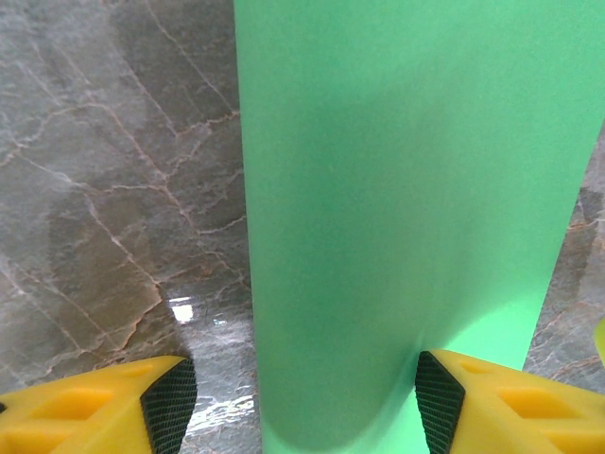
How far away from the viewer does the spot at x=27, y=303 sit (metres)? Reply in plain English.

I'd estimate 0.08 m.

distance from camera to the spot at x=551, y=34 (metres)? Reply in plain English.

It's roughly 0.08 m from the lens.

the camera and the spot at x=399, y=291 more than 0.05 m apart?

yes

depth of the spot at x=498, y=282
Report lengths in metres. Reply in plain English.

Roughly 0.10 m.

How much distance separates the camera from the spot at x=577, y=202 (metres)? Reply in plain English.

0.10 m.

How far off is the spot at x=27, y=303 from the spot at x=551, y=34 (metres)? Reply in plain English.

Close to 0.12 m.

